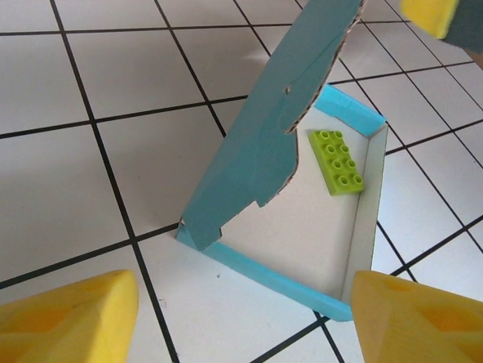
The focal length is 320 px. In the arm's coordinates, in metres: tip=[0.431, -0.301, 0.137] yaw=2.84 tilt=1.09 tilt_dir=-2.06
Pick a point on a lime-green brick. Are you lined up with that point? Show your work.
Lime-green brick: pixel (337, 161)
Where the gripper would land if lowered straight down: (172, 337)
Error right in the picture ≈ 0.129 m
Error up in the picture ≈ 0.146 m
Picture right, in the arm's axes = (cos(yaw), sin(yaw)) = (cos(2.84), sin(2.84)) = (-0.955, 0.297)
Picture up, in the arm's axes = (-sin(yaw), cos(yaw)) = (-0.297, -0.955)
Move = error right * picture right + error up * picture up = 0.129 * (-0.955, 0.297) + 0.146 * (-0.297, -0.955) = (-0.167, -0.101) m
Goal = tip + move = (0.431, -0.301) + (-0.167, -0.101) = (0.264, -0.402) m
Length of the move = sqrt((-0.167)^2 + (-0.101)^2) = 0.195 m
Lined up (within 0.02 m)? 0.195 >= 0.02, so no
